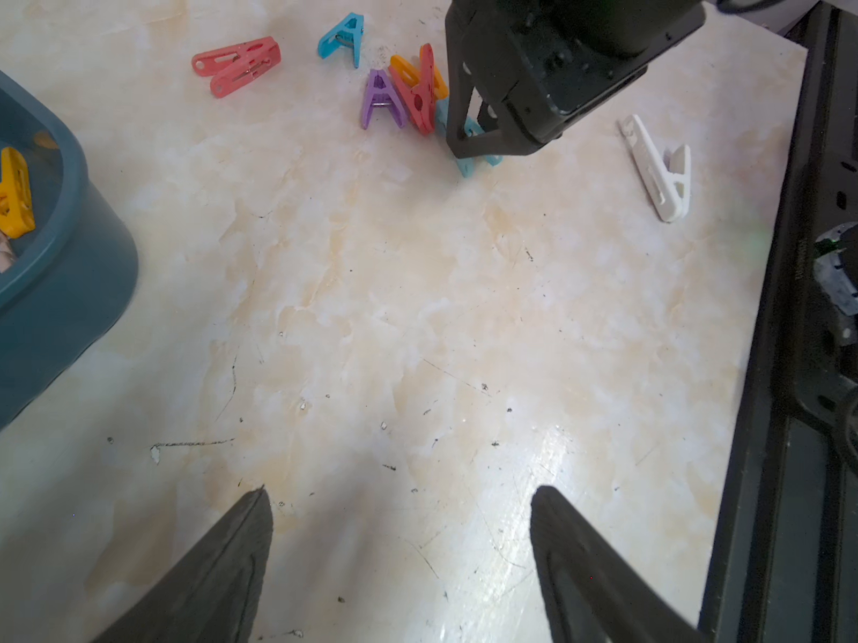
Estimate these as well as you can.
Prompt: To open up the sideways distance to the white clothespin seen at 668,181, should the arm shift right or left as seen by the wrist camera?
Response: left

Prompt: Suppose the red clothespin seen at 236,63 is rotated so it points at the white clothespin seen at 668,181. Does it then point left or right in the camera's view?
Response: right

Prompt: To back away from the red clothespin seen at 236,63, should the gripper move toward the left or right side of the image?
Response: right

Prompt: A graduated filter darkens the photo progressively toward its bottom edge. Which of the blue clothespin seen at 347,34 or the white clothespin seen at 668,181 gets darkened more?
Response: the white clothespin

